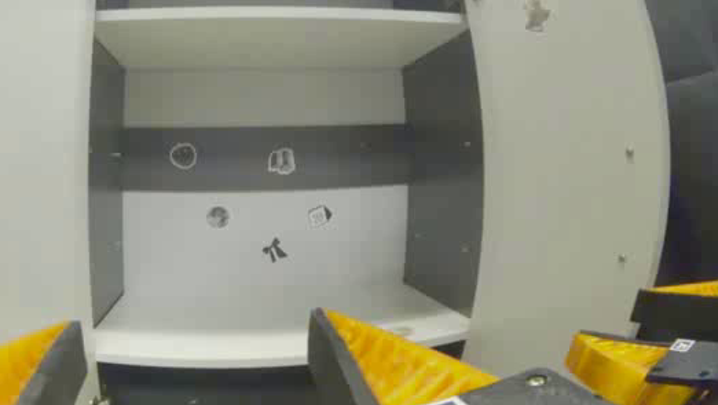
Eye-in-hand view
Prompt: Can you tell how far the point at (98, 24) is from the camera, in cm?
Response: 41.3 cm.

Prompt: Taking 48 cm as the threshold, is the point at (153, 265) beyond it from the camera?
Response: Yes.

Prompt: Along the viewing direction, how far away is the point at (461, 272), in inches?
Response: 24.3 in.

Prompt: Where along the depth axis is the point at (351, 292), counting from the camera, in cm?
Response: 79.7 cm.

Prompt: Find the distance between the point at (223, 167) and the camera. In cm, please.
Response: 68.6 cm.

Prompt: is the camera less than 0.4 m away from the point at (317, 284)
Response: No.

